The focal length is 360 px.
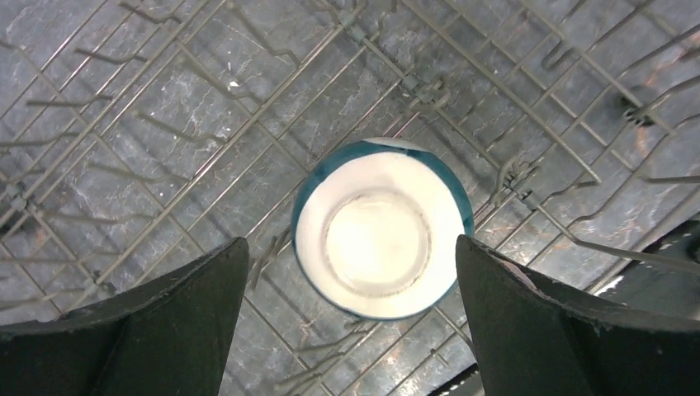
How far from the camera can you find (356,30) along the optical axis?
0.32 metres

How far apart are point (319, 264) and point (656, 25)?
1.114ft

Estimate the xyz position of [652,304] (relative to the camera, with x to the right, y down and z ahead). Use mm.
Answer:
(246, 88, 293)

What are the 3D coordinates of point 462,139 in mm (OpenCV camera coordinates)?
(93, -52, 310)

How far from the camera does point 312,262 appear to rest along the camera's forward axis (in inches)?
7.75

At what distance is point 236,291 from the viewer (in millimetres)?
133

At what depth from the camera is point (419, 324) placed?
313 mm

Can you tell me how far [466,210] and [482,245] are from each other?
0.07 metres

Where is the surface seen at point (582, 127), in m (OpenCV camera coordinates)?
(0.192, -0.061, 0.300)

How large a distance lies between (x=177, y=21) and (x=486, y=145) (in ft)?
1.01

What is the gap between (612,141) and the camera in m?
0.29

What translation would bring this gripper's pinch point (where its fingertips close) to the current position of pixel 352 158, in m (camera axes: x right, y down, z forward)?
(0.000, -0.040, 0.044)

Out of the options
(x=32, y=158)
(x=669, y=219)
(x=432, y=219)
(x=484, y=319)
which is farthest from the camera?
(x=32, y=158)

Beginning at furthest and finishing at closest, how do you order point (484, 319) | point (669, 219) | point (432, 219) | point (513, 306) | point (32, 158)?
point (32, 158) → point (669, 219) → point (432, 219) → point (484, 319) → point (513, 306)

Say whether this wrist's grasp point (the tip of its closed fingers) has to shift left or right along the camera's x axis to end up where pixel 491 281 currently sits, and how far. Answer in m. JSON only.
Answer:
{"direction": "right", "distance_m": 0.044}

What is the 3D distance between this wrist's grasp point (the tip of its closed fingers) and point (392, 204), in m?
0.04

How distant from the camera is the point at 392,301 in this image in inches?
7.68

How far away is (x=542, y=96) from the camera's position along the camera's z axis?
303 millimetres

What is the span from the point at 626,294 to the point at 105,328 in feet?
1.19

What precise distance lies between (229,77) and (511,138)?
260mm

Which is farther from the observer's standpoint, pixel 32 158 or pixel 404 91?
pixel 32 158

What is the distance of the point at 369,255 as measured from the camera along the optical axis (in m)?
0.18

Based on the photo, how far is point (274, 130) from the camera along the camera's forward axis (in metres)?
0.33

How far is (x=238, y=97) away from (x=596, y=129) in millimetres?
316

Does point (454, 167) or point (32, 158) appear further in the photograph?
point (32, 158)

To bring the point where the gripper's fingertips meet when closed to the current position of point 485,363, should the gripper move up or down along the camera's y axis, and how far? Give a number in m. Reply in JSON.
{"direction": "down", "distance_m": 0.035}
